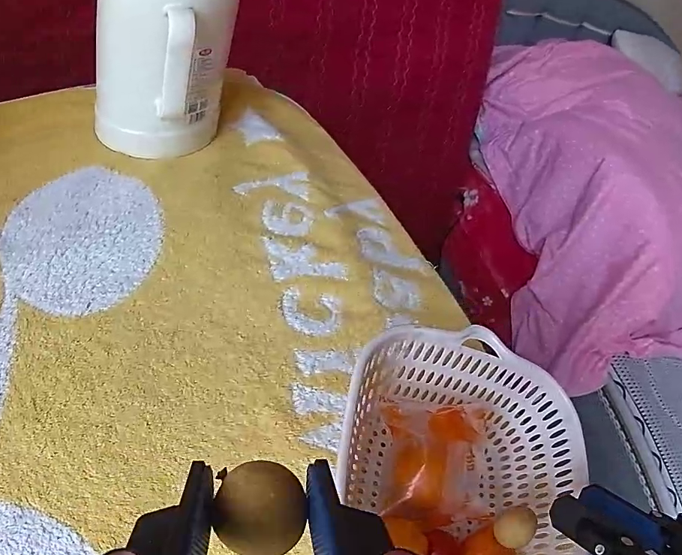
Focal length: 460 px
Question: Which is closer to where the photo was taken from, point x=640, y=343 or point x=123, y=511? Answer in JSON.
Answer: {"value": "point x=123, y=511"}

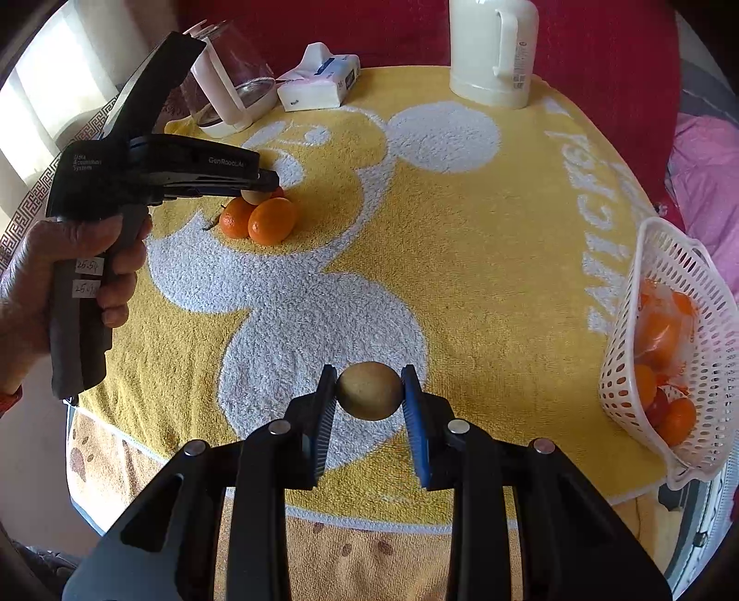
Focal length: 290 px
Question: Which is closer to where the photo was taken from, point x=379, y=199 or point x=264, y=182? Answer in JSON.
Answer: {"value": "point x=264, y=182"}

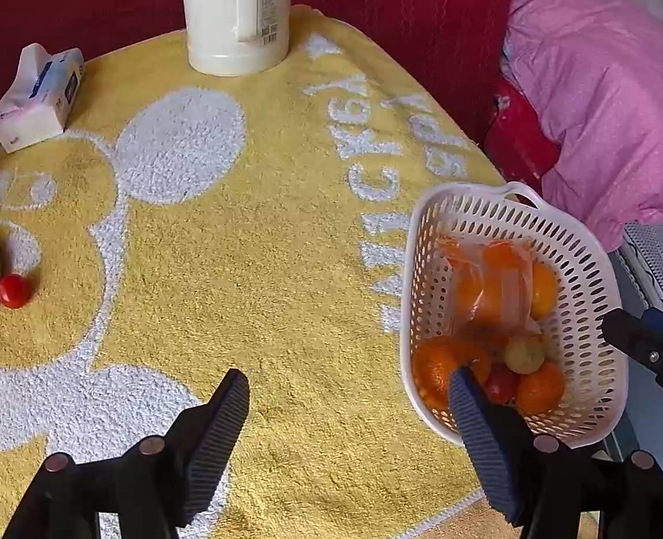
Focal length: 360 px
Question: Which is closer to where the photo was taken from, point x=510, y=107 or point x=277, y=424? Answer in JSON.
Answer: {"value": "point x=277, y=424"}

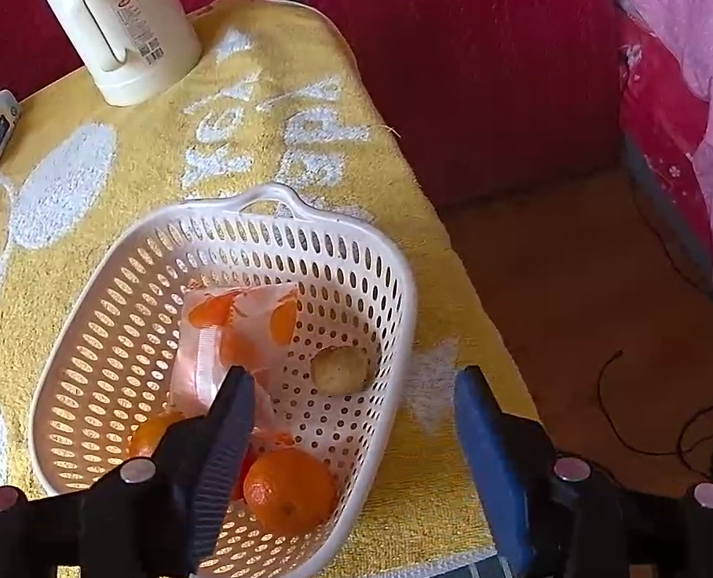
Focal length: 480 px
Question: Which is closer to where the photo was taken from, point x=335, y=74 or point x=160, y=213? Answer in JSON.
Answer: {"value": "point x=160, y=213"}

